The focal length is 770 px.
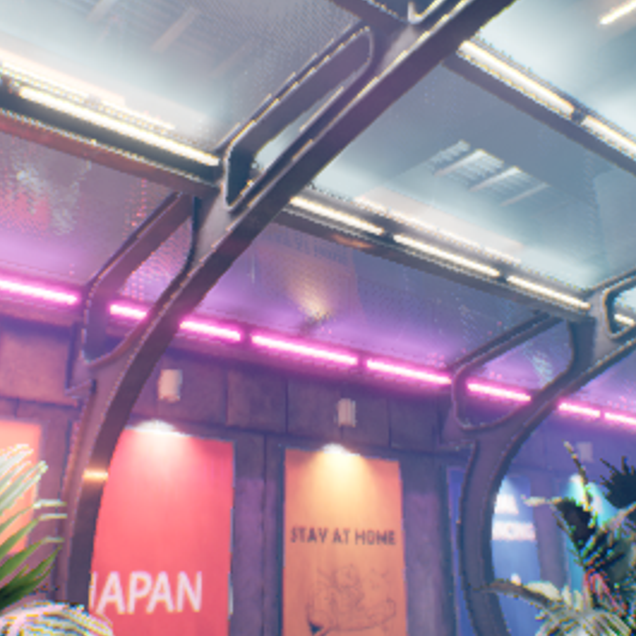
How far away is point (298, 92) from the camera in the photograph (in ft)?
23.8

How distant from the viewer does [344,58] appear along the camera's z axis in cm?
681

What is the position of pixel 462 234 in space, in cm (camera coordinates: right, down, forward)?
(516, -309, 2711)

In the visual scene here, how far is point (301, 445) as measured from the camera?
43.4 feet

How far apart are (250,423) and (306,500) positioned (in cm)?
155

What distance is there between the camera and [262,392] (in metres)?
12.9

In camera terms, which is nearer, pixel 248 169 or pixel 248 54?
pixel 248 169

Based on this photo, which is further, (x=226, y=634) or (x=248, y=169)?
(x=226, y=634)

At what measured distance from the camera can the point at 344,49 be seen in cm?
670

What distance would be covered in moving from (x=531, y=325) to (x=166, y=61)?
11875mm

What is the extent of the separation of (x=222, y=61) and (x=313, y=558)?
43.4 feet

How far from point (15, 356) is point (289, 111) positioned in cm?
543

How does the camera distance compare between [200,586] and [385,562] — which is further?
[385,562]

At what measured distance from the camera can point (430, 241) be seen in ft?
34.0

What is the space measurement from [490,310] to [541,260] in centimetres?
400

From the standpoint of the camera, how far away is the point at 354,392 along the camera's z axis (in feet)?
46.8

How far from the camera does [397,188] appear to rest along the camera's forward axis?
24.1 m

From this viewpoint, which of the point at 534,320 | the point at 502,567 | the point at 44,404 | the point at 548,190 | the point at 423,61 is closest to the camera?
the point at 423,61

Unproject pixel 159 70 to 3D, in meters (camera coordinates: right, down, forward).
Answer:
(-4.04, -6.38, 19.18)

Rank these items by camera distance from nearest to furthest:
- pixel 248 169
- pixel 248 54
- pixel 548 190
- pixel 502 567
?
pixel 248 169
pixel 502 567
pixel 248 54
pixel 548 190

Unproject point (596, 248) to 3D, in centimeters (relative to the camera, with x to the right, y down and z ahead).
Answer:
(986, -255, 2687)

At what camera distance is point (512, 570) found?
15.6m

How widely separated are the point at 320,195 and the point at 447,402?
21.9 ft
